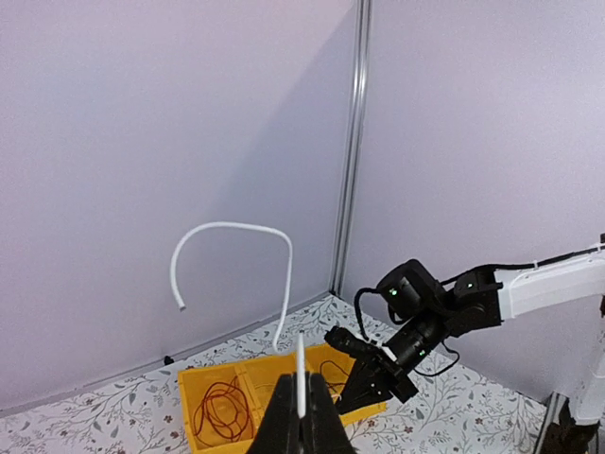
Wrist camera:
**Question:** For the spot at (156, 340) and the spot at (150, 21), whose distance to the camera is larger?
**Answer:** spot at (156, 340)

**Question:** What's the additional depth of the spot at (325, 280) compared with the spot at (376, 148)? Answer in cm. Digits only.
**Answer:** 15.8

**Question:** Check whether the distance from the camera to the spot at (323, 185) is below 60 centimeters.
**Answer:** no

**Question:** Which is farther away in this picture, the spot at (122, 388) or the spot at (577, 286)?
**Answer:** spot at (122, 388)

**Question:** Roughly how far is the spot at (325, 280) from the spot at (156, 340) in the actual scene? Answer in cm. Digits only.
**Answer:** 54.7

